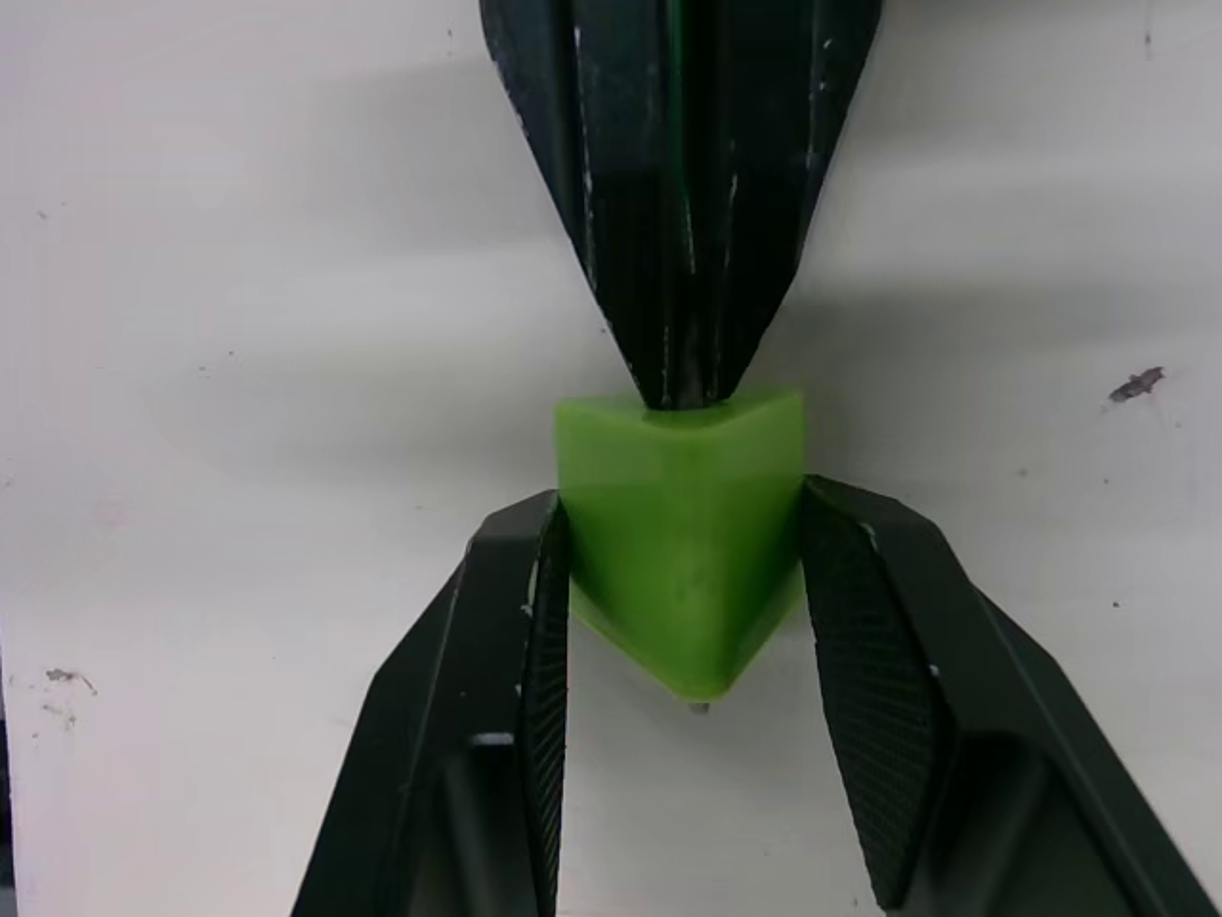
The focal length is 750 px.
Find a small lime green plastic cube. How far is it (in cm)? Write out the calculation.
Pixel: (678, 516)
Edge pixels: (680, 412), (688, 699)
Size in the image = √((688 - 680)² + (699 - 412)²) = 287 px
Actual size ≈ 3.1 cm
Depth = focal length · actual size / size in the image = 750 · 3.1 / 287 = 8.1 cm
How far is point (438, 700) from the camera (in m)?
0.061
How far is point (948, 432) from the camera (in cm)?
10.0
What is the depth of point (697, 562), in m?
0.077
